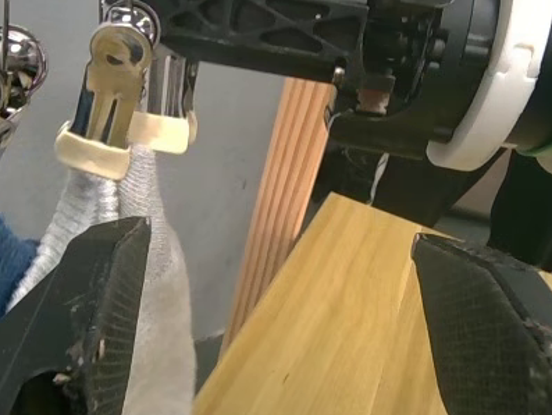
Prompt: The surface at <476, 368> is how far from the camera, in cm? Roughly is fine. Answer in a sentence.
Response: The surface at <476, 368> has a depth from the camera of 8 cm.

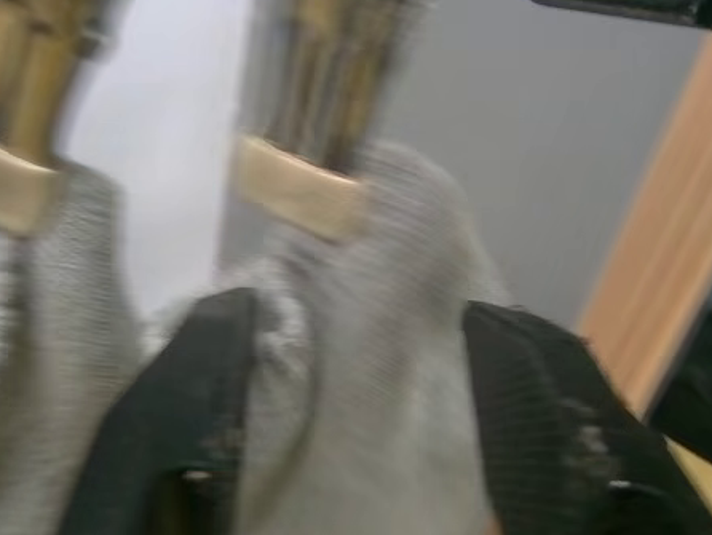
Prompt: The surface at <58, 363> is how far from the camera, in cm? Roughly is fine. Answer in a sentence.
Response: The surface at <58, 363> has a depth from the camera of 9 cm.

